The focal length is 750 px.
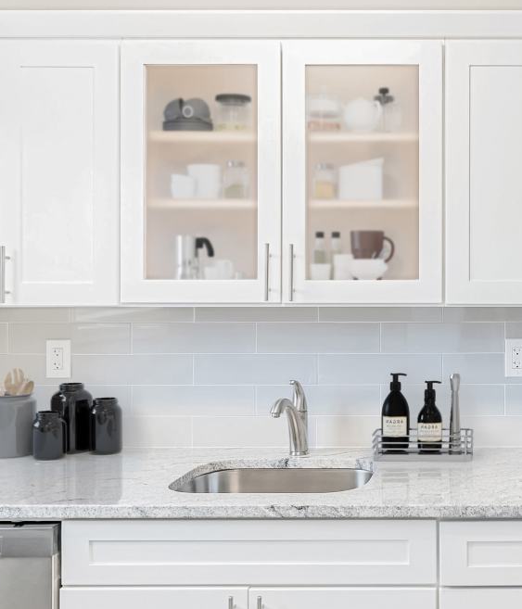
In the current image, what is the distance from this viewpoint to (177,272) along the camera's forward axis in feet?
7.01

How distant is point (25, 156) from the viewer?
212 centimetres

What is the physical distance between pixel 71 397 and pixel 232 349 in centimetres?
53

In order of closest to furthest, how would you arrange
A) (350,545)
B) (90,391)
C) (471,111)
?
(350,545), (471,111), (90,391)

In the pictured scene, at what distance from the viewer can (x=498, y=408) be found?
8.02 feet

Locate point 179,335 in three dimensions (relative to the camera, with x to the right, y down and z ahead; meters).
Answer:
(-0.27, 0.10, 2.47)

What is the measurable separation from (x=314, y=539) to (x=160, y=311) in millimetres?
984

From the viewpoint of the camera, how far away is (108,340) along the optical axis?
2.47 meters

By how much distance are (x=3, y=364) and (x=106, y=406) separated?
1.40ft

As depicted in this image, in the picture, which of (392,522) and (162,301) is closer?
(392,522)

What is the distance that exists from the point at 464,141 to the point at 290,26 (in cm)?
58

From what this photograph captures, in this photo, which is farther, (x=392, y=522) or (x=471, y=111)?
(x=471, y=111)

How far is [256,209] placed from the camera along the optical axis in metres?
2.12

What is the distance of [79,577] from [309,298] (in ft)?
3.07

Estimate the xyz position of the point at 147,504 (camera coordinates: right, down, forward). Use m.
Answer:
(-0.27, 0.47, 1.77)

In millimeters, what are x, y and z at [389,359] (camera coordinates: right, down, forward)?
(421, 178, 2450)

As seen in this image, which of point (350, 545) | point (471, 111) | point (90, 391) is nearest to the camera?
point (350, 545)

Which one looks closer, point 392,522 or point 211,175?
point 392,522

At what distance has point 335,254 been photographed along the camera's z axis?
6.98 ft

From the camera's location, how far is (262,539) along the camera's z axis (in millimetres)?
1777

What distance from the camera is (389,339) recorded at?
8.04ft

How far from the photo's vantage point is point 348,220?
7.00 ft

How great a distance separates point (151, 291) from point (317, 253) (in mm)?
481
